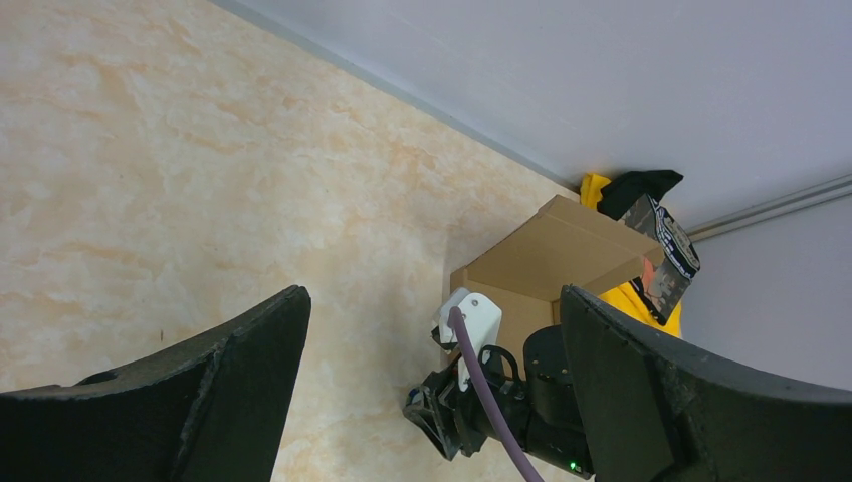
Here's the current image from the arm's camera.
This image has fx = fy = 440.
I need to move sideways to line up with the box at x=572, y=246, and the move is 17 cm right.
The along-axis distance from the fingertips to the box at x=572, y=246 works out to 26 cm.
